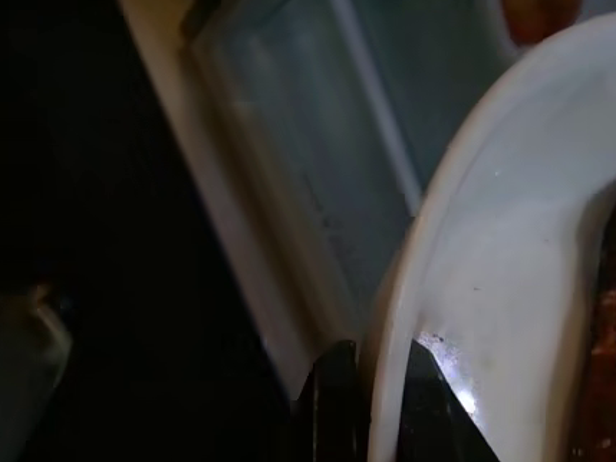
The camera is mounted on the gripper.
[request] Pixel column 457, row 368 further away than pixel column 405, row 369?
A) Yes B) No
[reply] A)
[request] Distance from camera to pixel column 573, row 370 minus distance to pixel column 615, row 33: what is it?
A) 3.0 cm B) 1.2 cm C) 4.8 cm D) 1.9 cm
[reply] A)
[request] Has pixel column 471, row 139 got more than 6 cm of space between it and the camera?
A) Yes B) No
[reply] A)
